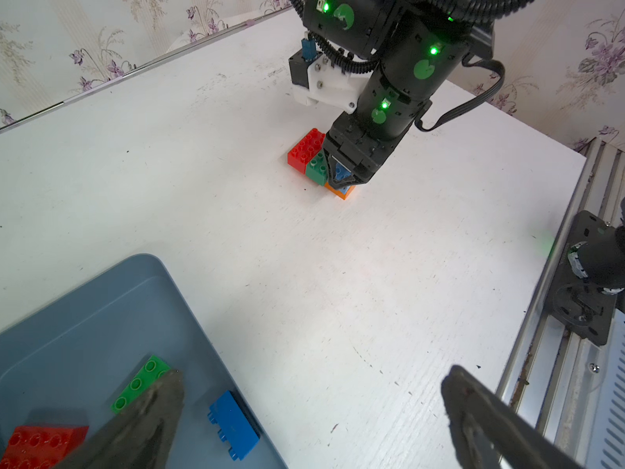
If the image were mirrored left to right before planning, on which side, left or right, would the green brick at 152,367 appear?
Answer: right
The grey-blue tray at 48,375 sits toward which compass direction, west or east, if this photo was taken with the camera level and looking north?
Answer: west
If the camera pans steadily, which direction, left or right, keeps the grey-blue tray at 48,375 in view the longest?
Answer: left
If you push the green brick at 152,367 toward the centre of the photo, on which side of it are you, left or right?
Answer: left
